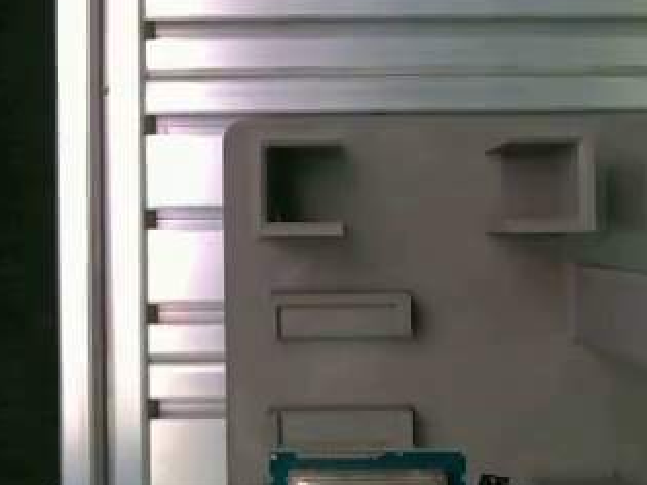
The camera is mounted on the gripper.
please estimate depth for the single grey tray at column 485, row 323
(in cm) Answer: 34.0 centimetres
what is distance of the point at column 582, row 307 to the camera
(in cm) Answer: 32.8 centimetres
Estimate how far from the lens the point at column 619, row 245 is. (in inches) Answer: 13.4 inches
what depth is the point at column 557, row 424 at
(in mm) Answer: 342 millimetres
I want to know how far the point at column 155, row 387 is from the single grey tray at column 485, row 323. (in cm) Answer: 14.1 centimetres
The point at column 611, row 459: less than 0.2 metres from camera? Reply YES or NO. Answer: NO
